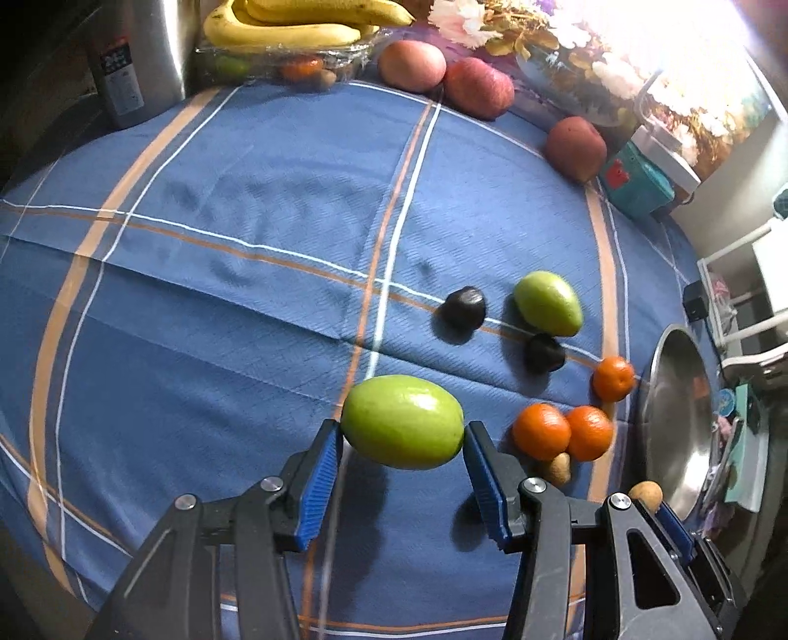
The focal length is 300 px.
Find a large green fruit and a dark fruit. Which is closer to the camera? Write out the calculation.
Large green fruit: pixel (398, 421), depth: about 10.5 cm
Dark fruit: pixel (545, 356), depth: about 17.9 cm
Comparison: 10.5 < 17.9
Closer to the camera: large green fruit
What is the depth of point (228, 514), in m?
0.07
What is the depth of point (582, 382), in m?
0.20
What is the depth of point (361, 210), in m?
0.18
